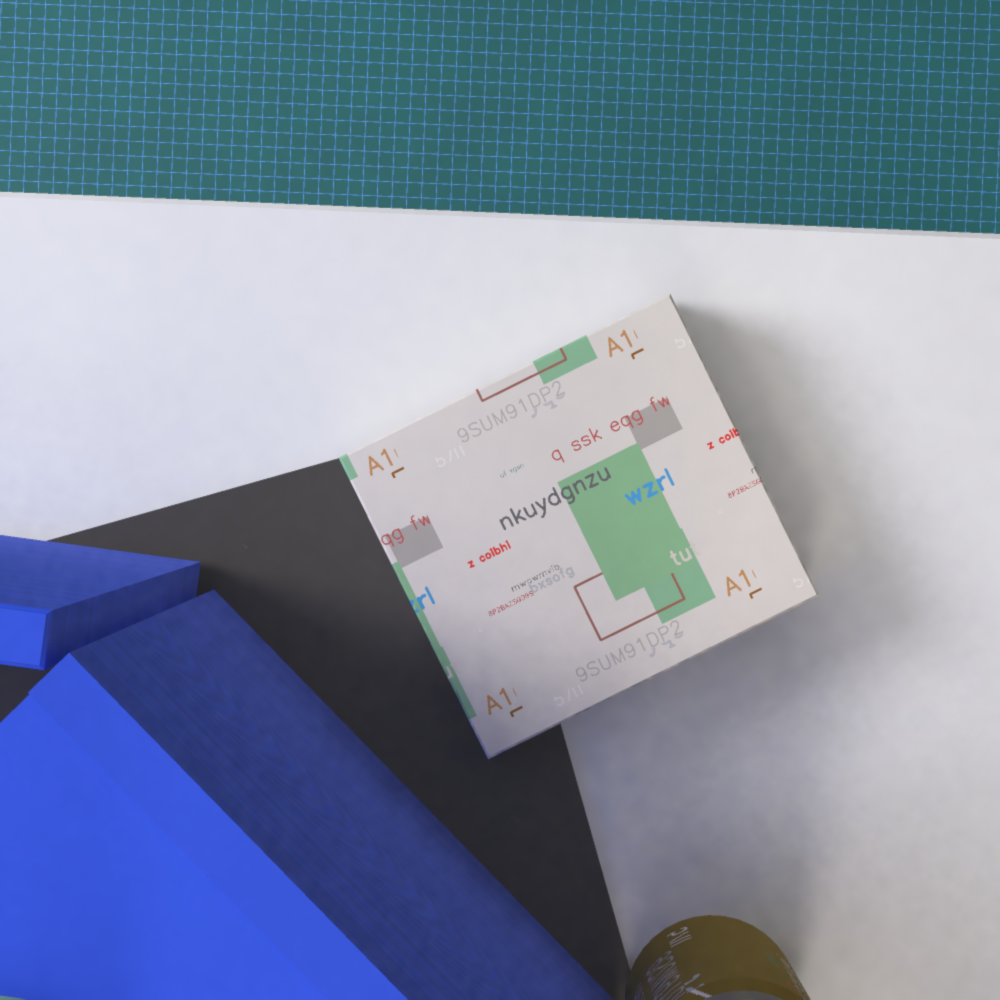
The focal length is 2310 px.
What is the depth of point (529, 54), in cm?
164.8
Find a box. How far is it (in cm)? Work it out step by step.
Pixel: (579, 526)
Edge pixels: (414, 608), (744, 444)
Apparent size = sqrt((744 - 414)^2 + (608 - 444)^2) = 369 px
Physical size ≈ 12.4 cm
Depth = focal length * physical size / apparent size = 2310 * 12.4 / 369 = 77.6 cm
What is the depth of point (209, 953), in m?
0.537
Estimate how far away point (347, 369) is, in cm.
81.0
